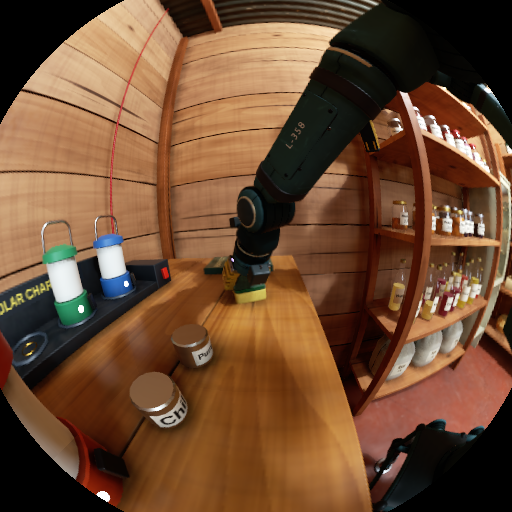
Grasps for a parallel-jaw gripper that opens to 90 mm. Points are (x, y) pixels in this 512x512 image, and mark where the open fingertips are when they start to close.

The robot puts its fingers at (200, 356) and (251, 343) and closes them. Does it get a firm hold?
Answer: No

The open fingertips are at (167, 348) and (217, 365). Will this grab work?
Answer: Yes

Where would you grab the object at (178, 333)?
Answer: [[170, 357], [219, 345]]

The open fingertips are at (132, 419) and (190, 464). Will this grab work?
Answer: No

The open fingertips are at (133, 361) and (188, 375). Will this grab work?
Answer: No

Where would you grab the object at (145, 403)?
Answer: [[137, 422], [190, 390]]

